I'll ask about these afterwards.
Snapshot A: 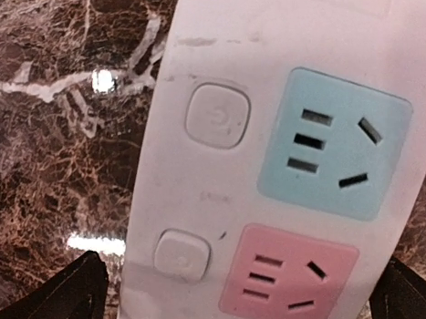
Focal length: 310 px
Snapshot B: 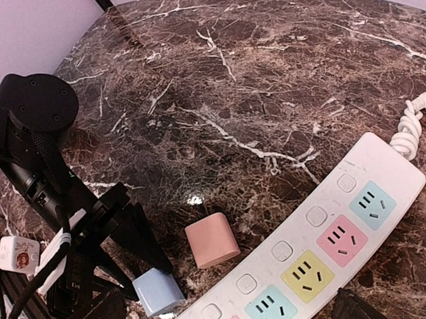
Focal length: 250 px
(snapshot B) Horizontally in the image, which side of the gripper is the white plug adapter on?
left
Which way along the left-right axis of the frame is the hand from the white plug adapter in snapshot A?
left
